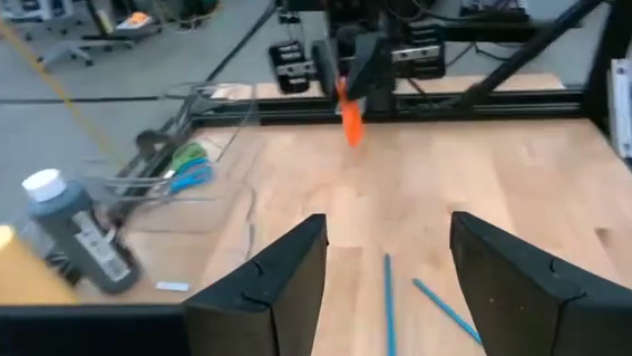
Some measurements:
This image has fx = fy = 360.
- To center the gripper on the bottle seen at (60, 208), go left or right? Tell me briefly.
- The bottle seen at (60, 208) lies to the gripper's left.
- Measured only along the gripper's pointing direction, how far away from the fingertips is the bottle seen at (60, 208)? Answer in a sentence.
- Along the gripper's pointing direction, the bottle seen at (60, 208) lies ahead of the fingertips by 20.7cm.
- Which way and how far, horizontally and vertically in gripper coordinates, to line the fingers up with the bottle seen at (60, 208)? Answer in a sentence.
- It's 28.9cm to the left and 10.3cm down in the gripper's frame.
